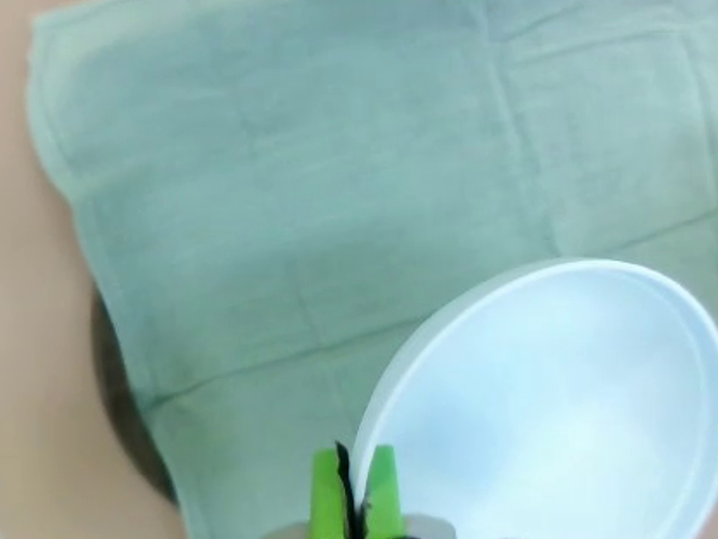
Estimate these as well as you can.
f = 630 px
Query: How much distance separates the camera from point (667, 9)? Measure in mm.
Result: Approximately 272 mm.
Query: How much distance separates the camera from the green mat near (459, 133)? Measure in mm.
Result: Approximately 267 mm.
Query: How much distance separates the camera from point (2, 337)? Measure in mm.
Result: Approximately 260 mm.
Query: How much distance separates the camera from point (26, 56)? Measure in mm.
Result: Approximately 245 mm.
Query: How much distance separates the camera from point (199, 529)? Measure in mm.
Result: Approximately 260 mm.
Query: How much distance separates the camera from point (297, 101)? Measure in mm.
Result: Approximately 256 mm.
